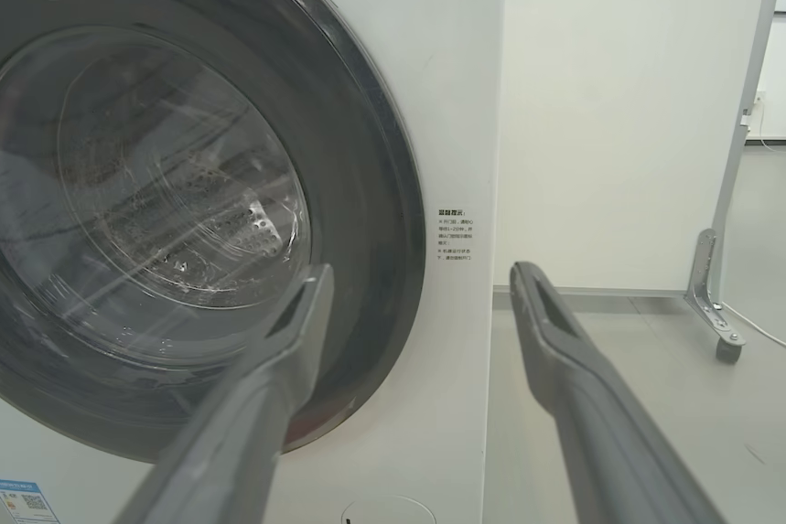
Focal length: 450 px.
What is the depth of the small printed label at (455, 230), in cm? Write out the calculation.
True span ≈ 4.6 cm
Opposite edges: (455, 208), (455, 260)
Apparent span = 260 − 208 = 52 px
Depth = focal length × true span / apparent span = 450 × 4.6 / 52 = 39.8 cm
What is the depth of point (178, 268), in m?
0.464
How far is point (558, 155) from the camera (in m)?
0.991
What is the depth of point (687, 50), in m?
0.896
